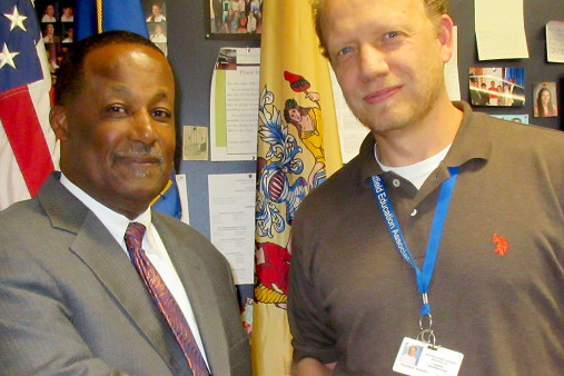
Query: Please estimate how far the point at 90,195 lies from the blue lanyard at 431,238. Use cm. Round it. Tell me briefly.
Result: ~50 centimeters
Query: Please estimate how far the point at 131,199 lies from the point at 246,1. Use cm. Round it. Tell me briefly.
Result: ~72 centimeters
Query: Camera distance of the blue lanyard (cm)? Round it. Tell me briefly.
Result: Around 105 centimeters.
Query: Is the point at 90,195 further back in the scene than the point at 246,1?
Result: No
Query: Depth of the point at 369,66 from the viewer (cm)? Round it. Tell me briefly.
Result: Looks like 106 centimeters.
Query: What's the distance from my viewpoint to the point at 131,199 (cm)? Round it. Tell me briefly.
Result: Estimated at 111 centimeters.
